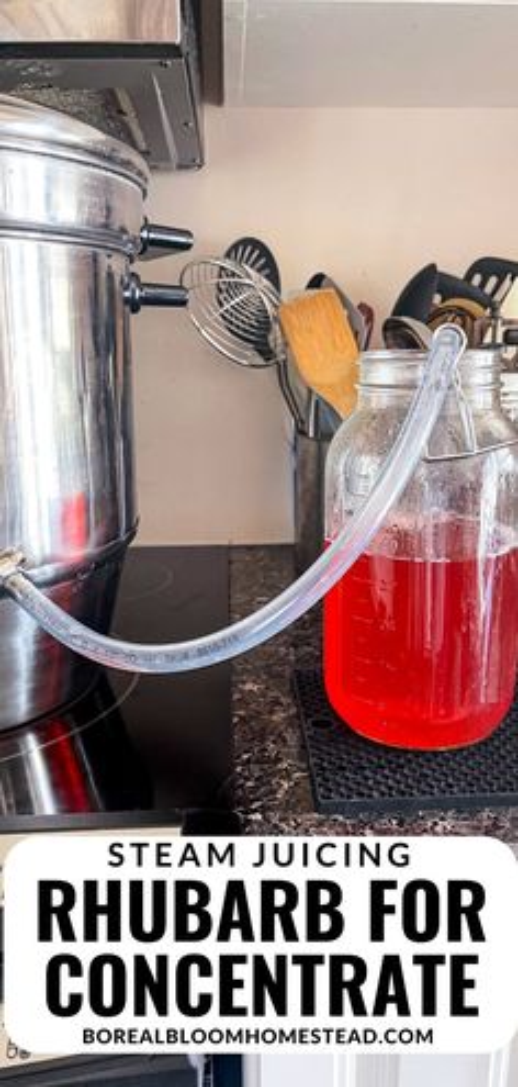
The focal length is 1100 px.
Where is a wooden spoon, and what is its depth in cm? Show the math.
Pixel: (323, 345)
Opposite edges: (303, 295), (347, 413)
Size in the image = sqrt((347 - 303)^2 + (413 - 295)^2) = 126 px
Real size: about 9.1 cm
Depth = focal length * real size / size in the image = 1100 * 9.1 / 126 = 79.4 cm
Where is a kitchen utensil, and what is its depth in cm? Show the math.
Pixel: (235, 323)
Opposite edges: (240, 238), (297, 427)
Size in the image = sqrt((297 - 240)^2 + (427 - 238)^2) = 197 px
Real size: about 17.5 cm
Depth = focal length * real size / size in the image = 1100 * 17.5 / 197 = 97.7 cm
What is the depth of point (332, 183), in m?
0.99
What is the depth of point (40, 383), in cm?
64.8
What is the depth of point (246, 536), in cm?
107.5
